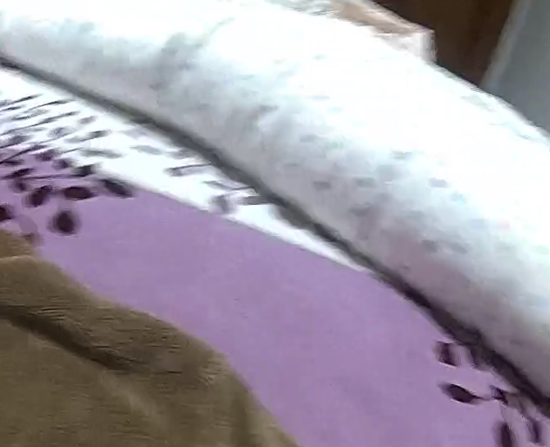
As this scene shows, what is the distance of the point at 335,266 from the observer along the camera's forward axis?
0.388 m

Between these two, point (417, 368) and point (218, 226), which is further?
point (218, 226)

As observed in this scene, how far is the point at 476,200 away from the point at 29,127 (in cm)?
40.6

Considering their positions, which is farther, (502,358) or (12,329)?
(502,358)

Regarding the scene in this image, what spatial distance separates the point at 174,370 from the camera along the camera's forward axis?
0.200m

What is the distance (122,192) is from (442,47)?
3.152 metres

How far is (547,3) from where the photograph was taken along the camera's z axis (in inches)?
98.06

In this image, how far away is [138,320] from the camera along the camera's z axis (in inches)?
8.55

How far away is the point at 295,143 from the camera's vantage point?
41.3 centimetres

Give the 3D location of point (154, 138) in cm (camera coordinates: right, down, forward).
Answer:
(-11.9, -9.0, 50.3)

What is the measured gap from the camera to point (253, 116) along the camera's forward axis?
0.431 m

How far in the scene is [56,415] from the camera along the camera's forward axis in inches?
6.96

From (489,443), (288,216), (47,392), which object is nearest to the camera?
(47,392)

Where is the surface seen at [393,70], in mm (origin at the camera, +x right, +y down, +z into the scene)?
(111, -144, 443)

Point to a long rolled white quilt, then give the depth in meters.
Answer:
(346, 142), 0.391 meters

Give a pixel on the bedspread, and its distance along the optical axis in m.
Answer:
(305,330), 0.304 m

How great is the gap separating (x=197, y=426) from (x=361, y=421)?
0.106 meters

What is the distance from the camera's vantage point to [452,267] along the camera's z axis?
1.146 ft

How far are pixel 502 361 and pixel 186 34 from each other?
1.306 ft
